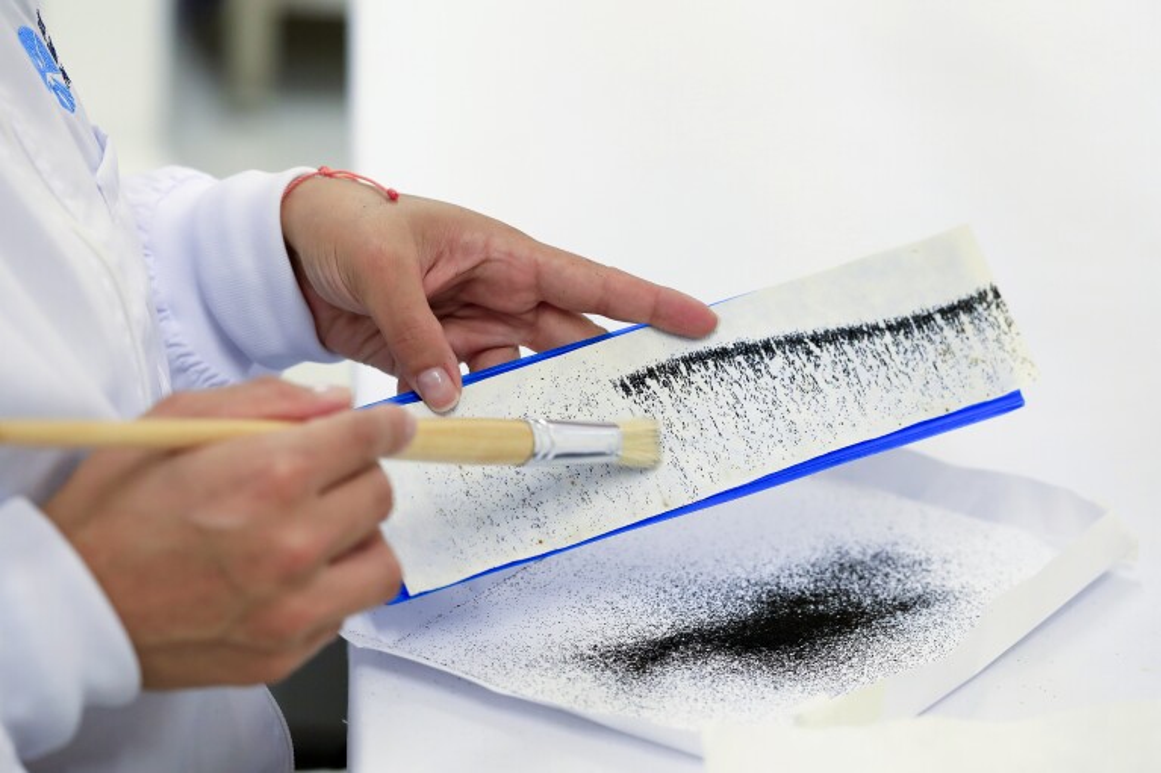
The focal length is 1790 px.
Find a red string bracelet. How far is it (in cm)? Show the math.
Position in the image: (341, 177)
Edges: (291, 180), (398, 192)
Apparent span = √((398 - 291)² + (192 - 180)²) = 108 px
Real span ≈ 4.6 cm
Distance from the camera = focal length × real span / apparent span = 1790 × 4.6 / 108 = 76.2 cm
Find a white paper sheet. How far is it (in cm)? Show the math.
Position in the image: (774, 554)
Edges: (350, 639), (1125, 542)
Apparent span = √((1125 - 350)² + (639 - 542)²) = 781 px
Real span ≈ 29.6 cm
Distance from the camera = focal length × real span / apparent span = 1790 × 29.6 / 781 = 67.8 cm
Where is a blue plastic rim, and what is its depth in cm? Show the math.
Position in the image: (742, 489)
Edges: (374, 403), (1024, 403)
Apparent span = 1024 - 374 = 650 px
Real span ≈ 25.3 cm
Distance from the camera = focal length × real span / apparent span = 1790 × 25.3 / 650 = 69.7 cm
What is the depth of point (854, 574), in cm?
69.7
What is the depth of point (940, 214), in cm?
88.5
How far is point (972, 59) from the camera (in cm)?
98.0
